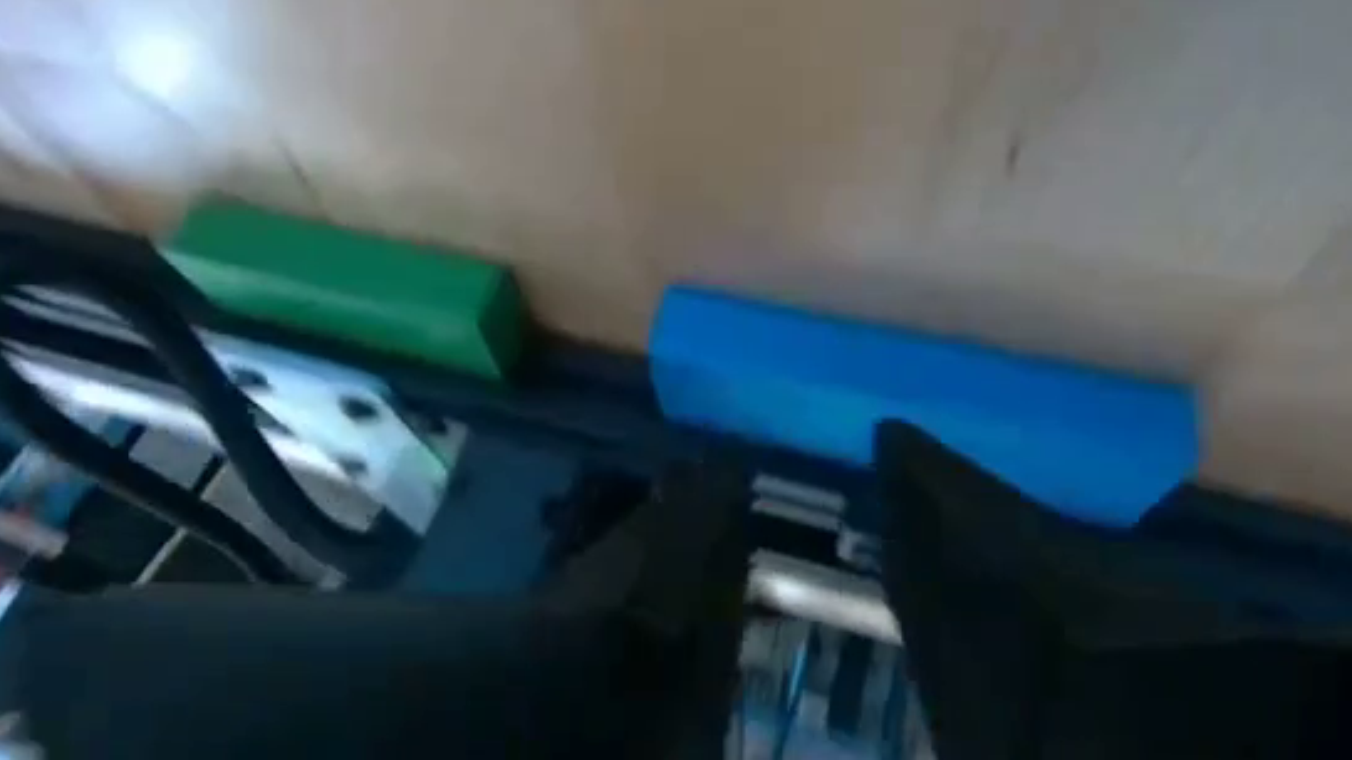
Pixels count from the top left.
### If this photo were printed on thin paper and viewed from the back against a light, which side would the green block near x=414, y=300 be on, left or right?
right

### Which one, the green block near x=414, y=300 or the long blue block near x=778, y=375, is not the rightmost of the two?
the green block

